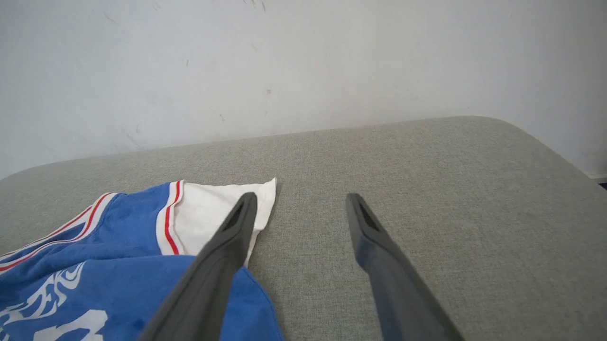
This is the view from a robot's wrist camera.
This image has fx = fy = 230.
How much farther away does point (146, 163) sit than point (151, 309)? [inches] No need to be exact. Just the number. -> 9
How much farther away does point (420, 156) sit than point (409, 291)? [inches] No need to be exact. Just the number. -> 10
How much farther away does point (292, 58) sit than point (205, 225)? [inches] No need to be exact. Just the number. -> 8
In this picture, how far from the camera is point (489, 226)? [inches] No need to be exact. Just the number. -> 8
